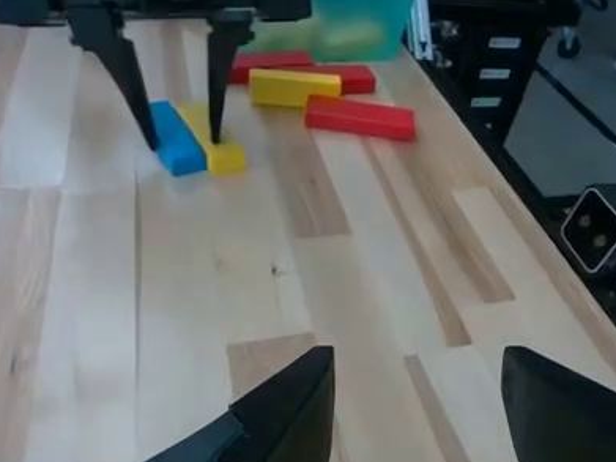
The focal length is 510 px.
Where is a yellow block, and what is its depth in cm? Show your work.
Location: (278, 87)
Edges: (250, 85), (339, 93)
Apparent span = sqrt((339 - 250)**2 + (93 - 85)**2) = 89 px
True span ~ 7.4 cm
Distance = focal length * true span / apparent span = 510 * 7.4 / 89 = 42.4 cm
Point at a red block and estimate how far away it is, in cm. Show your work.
Location: (341, 114)
Edges: (306, 110), (413, 125)
Apparent span = sqrt((413 - 306)**2 + (125 - 110)**2) = 108 px
True span ~ 8.8 cm
Distance = focal length * true span / apparent span = 510 * 8.8 / 108 = 41.6 cm
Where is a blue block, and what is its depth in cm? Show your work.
Location: (178, 152)
Edges: (156, 150), (187, 130)
Apparent span = sqrt((187 - 156)**2 + (150 - 130)**2) = 37 px
True span ~ 2.7 cm
Distance = focal length * true span / apparent span = 510 * 2.7 / 37 = 37.2 cm
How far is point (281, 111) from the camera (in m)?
0.428
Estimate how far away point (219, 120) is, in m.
0.359
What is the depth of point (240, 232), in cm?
32.2
